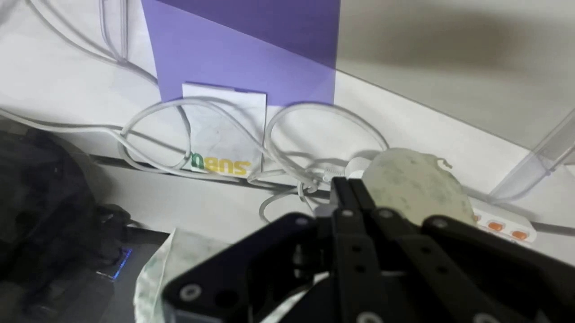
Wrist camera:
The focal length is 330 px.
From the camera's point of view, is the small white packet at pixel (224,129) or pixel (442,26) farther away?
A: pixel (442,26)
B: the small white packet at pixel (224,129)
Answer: B: the small white packet at pixel (224,129)
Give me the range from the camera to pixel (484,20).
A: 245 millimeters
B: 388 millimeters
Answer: B: 388 millimeters
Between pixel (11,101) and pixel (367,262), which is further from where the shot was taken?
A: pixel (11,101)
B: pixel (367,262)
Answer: A: pixel (11,101)
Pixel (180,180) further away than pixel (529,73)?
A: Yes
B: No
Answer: A: Yes
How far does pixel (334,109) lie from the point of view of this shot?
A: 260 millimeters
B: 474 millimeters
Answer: B: 474 millimeters
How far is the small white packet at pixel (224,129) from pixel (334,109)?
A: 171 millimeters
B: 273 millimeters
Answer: A: 171 millimeters
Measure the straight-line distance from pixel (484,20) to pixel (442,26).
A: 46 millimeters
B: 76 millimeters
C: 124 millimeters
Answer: A: 46 millimeters
